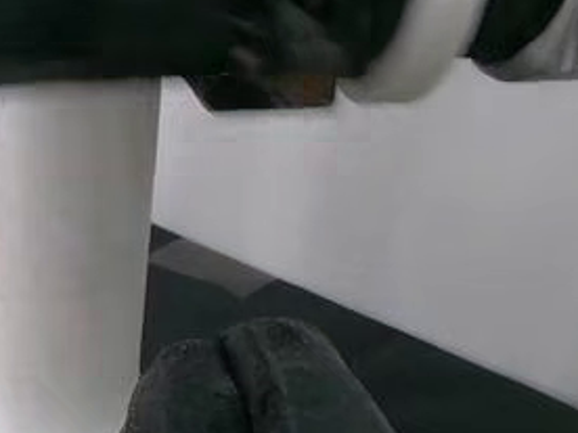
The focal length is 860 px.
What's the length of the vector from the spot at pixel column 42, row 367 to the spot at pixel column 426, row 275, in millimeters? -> 235
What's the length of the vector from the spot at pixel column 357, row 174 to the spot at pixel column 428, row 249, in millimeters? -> 47
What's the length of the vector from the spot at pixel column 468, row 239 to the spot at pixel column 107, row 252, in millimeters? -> 225
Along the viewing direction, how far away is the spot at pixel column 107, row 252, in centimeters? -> 19.6
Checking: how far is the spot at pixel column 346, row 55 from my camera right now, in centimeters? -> 15.6
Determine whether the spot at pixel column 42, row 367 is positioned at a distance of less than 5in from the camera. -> no
